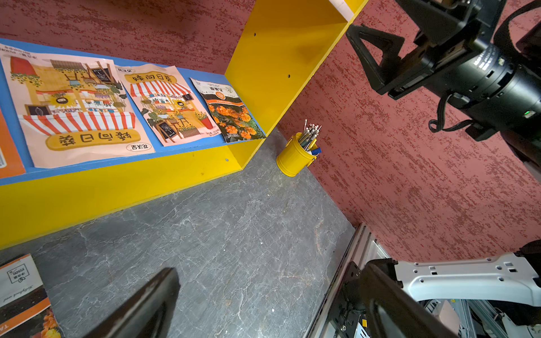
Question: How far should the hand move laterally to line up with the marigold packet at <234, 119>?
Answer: Should be 0.075 metres to the left.

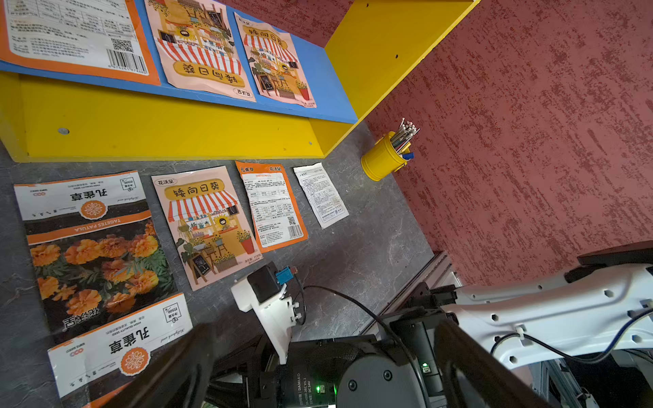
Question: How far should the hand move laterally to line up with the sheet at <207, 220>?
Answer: Should be 0.187 metres to the left.

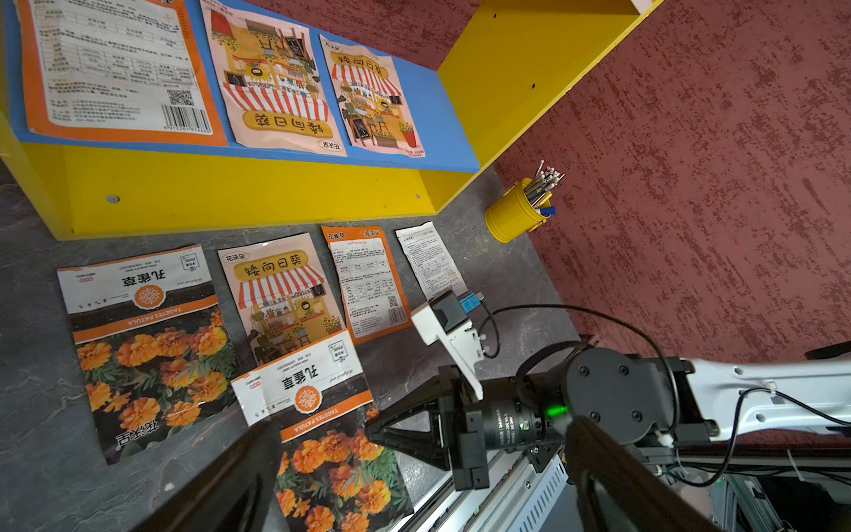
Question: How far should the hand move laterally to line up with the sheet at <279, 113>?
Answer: Should be 0.147 metres to the left.

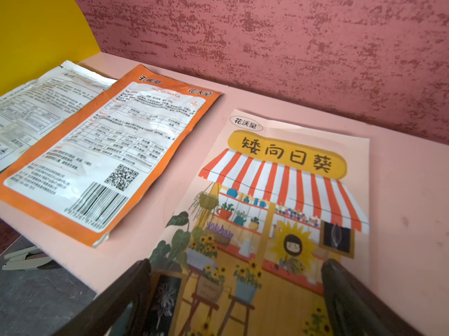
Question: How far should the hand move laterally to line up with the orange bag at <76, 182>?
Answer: Should be 0.110 metres to the left.

